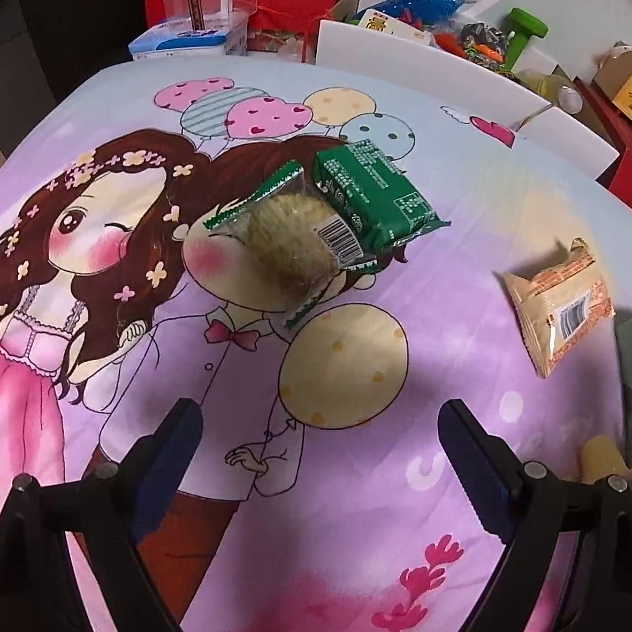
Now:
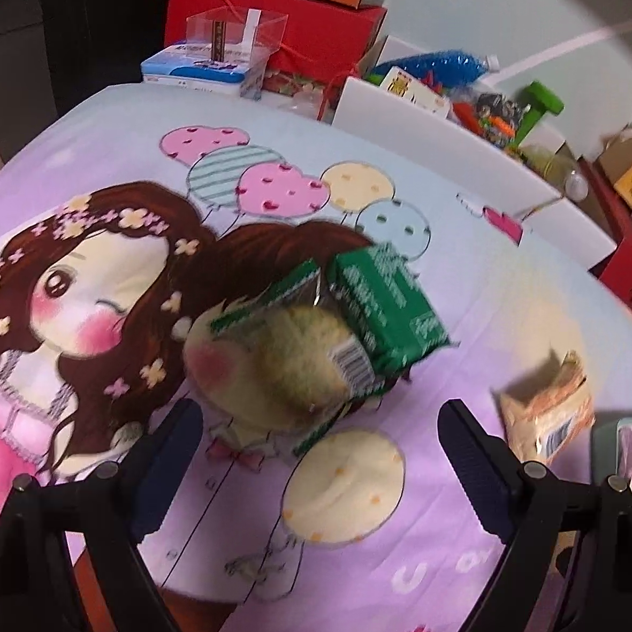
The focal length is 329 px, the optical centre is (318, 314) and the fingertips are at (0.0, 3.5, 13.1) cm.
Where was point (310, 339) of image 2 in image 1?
[294, 219]
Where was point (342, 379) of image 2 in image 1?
[328, 249]
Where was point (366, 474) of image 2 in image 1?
[367, 351]
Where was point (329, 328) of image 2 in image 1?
[313, 209]
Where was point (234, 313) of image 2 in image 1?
[225, 212]
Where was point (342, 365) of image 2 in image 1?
[328, 238]
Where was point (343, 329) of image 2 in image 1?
[327, 209]
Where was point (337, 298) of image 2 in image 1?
[323, 191]
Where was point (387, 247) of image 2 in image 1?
[366, 143]
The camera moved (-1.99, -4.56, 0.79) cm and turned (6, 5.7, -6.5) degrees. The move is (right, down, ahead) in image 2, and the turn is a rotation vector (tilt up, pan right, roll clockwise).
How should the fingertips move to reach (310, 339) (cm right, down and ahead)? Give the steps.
Same point in image 1: (294, 219)
Lens distortion: small
Corrected for the turn = (294, 219) rotated by (-6, -5.7, 6.5) degrees = (271, 251)
Disparity in y = 251 - 339 = -88 px
Pixels from centre = 251 - 314 = -63 px
Depth = (focal length * move down - pixels from centre * move ahead) / disparity = (329 * (-4.56) - (-63) * 0.79) / (-88) = (-1500.24 - (-49.77)) / (-88) = -1450.47 / (-88) = 16.5 cm
Right of the camera = (x - centre x) * depth / focal length = (310 - 318) * 16.5 / 329 = -0.4 cm
Down from the camera = (y - centre y) * depth / focal length = (339 - 314) * 16.5 / 329 = 1.3 cm
Offset = (right, down, depth) - fingertips = (-0.4, 1.3, 16.5) - (0.0, 3.5, 13.1) = (-0.4, -2.2, 3.4) cm
Between the fingers? no
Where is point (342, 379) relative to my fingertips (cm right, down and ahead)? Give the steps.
Same point in image 1: (328, 249)
Lens distortion: small
Corrected for the turn = (328, 249) rotated by (-6, -5.7, 6.5) degrees = (301, 284)
Disparity in y = 284 - 379 = -95 px
Pixels from centre = 284 - 314 = -30 px
Depth = (focal length * move down - pixels from centre * move ahead) / disparity = (329 * (-4.56) - (-30) * 0.79) / (-95) = (-1500.24 - (-23.7)) / (-95) = -1476.54 / (-95) = 15.5 cm
Right of the camera = (x - centre x) * depth / focal length = (342 - 318) * 15.5 / 329 = 1.1 cm
Down from the camera = (y - centre y) * depth / focal length = (379 - 314) * 15.5 / 329 = 3.1 cm
Offset = (right, down, depth) - fingertips = (1.1, 3.1, 15.5) - (0.0, 3.5, 13.1) = (1.1, -0.4, 2.4) cm
Between the fingers? no
